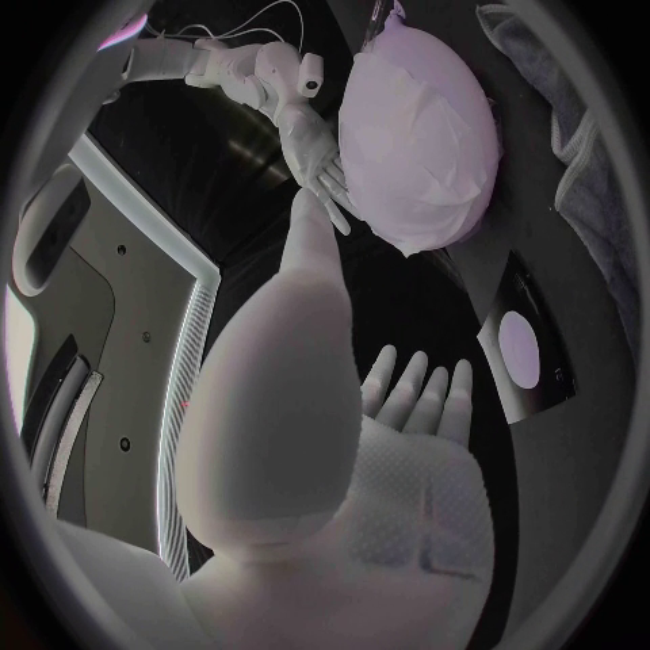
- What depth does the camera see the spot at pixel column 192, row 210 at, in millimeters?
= 1012
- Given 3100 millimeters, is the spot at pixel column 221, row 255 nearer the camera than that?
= yes
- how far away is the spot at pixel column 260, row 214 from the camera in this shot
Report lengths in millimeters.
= 1132
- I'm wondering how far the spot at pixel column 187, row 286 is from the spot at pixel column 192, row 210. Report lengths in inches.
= 17.8
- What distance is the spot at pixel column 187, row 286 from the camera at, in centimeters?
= 113.3
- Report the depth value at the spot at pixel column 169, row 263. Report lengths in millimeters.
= 1029
